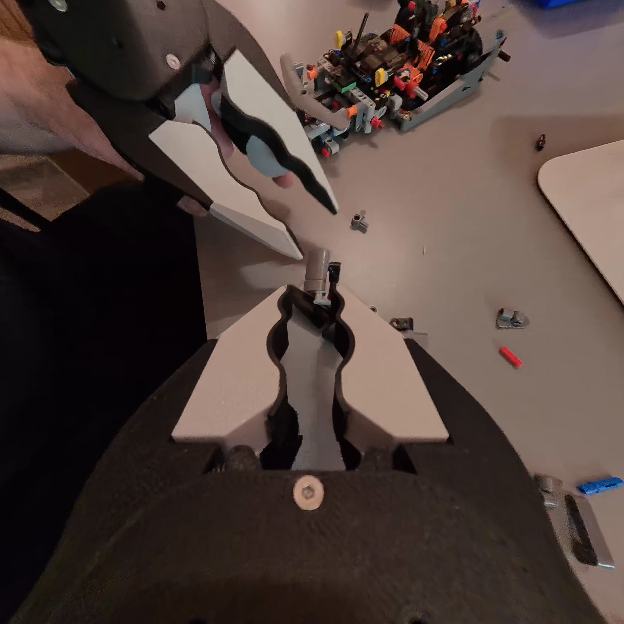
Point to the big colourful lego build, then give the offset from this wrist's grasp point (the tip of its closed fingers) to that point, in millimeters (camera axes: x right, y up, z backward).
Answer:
(388, 77), offset (67, 191, -77)

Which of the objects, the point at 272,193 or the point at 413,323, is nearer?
the point at 413,323

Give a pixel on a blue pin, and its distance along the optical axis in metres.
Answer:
[601,486], 0.154 metres

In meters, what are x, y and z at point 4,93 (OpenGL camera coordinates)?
(-0.187, 0.133, -0.159)

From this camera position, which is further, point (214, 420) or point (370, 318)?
point (370, 318)

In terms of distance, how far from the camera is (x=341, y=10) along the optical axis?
332mm

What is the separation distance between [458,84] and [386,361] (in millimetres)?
313

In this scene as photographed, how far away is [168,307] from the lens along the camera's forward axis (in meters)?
0.211

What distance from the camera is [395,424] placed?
6.6 cm

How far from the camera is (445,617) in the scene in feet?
0.120

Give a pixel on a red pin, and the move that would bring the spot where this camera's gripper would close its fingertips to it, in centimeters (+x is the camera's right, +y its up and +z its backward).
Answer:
[510, 357], offset (13.7, -4.6, -2.9)

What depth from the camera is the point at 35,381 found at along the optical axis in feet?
0.479

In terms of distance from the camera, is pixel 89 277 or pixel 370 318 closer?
pixel 370 318

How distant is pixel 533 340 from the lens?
0.189 meters

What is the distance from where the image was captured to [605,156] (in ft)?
0.765

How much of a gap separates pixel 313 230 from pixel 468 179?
149 mm

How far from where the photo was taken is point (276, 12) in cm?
33.9

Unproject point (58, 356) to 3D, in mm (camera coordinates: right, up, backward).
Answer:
(-154, -27, -160)

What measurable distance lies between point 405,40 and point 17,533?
44.9 cm

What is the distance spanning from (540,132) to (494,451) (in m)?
0.330
